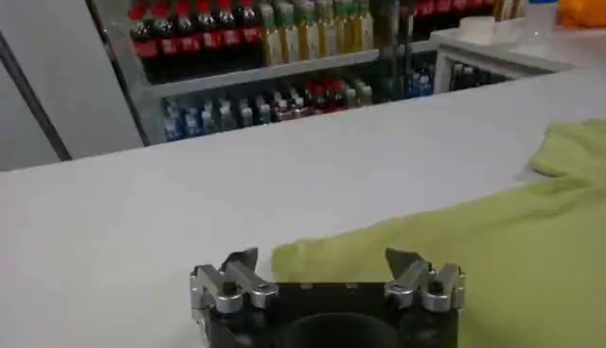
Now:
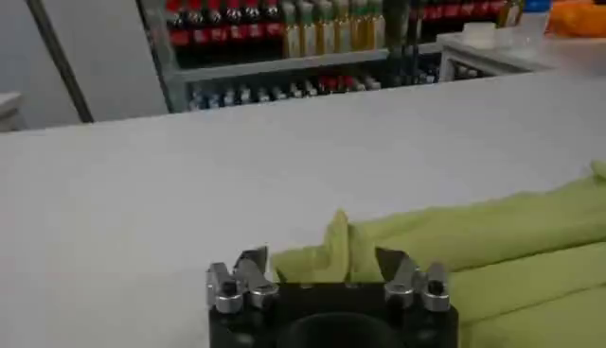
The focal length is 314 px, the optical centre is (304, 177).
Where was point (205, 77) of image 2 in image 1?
[180, 90]
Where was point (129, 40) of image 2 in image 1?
[95, 53]
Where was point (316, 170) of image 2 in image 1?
[310, 240]
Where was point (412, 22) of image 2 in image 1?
[402, 19]
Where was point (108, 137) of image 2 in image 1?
[38, 190]
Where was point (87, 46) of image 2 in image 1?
[48, 62]
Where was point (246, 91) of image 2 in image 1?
[226, 103]
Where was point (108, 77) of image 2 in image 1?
[75, 94]
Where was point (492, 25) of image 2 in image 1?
[491, 18]
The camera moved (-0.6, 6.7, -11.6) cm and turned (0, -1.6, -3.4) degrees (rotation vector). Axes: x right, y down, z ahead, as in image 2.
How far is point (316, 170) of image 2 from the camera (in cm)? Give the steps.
In image 1: (310, 240)
Lens distortion: small
Without the rotation = (310, 240) rotated by (0, 1.6, 3.4) degrees = (315, 241)
Parallax in y = 241 - 170 = 71 px
Pixels from centre = 241 - 177 = 64 px
Depth = (focal length · move down - pixels from centre · move ahead) / parallax = (314 · 6.7 - 64 · (-11.6)) / 71 = (2103.8 - (-742.4)) / 71 = 2846.2 / 71 = 40.1 cm
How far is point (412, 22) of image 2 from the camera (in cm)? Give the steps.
In image 1: (402, 19)
Lens distortion: small
Without the rotation = (402, 19) rotated by (0, 1.6, 3.4) degrees = (421, 24)
Parallax in x = 421 - 412 = 9 px, too small to triangulate
Estimated depth ≈ 119.7 cm
